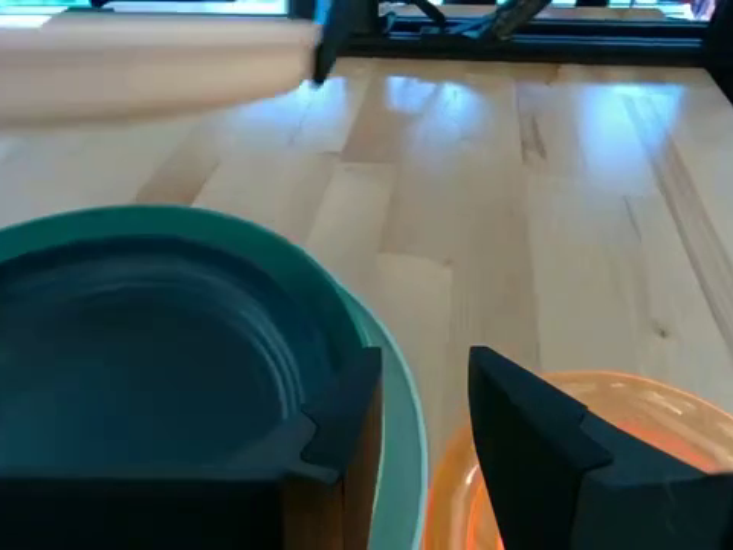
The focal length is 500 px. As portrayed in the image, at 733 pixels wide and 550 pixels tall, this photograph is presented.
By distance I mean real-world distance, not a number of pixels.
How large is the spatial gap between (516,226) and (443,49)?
268 millimetres

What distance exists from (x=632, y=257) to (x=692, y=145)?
15.5cm

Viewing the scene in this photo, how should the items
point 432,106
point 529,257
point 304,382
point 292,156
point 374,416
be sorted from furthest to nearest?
point 432,106, point 292,156, point 529,257, point 304,382, point 374,416

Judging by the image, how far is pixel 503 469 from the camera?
82 mm

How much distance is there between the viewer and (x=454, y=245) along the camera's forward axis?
0.31 metres

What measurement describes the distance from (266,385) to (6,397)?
11.5 cm

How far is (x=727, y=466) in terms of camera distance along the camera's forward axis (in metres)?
0.20

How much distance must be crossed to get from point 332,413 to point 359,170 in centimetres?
31.2

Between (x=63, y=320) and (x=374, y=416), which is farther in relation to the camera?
(x=63, y=320)

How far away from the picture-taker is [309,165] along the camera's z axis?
1.234 ft

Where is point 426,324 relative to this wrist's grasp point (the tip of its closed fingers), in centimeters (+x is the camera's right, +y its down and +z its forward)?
(2.0, 0.6, 15.3)

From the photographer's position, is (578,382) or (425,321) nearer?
(578,382)

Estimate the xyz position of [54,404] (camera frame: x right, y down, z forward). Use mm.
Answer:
(-137, 57, 218)

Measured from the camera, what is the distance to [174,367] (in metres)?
0.23

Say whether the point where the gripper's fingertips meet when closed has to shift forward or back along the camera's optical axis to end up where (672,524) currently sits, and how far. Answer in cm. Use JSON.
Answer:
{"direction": "back", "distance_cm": 6.6}

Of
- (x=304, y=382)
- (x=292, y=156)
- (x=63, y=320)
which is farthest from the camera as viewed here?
(x=292, y=156)

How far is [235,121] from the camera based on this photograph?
43.0cm

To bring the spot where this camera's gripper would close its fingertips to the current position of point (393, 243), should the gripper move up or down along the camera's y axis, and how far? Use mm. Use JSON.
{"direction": "up", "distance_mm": 40}

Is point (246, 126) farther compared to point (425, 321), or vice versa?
point (246, 126)

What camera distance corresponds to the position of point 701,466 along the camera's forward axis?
0.654ft

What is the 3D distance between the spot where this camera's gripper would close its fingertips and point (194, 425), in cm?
13.9

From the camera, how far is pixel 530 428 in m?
0.07

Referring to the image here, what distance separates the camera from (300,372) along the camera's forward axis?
212 mm

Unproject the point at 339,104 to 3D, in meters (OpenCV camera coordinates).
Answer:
(-0.024, -0.151, 0.442)

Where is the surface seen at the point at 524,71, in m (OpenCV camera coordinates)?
(0.154, -0.198, 0.477)

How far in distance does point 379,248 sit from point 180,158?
0.19 metres

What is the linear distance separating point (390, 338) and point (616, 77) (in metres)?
0.38
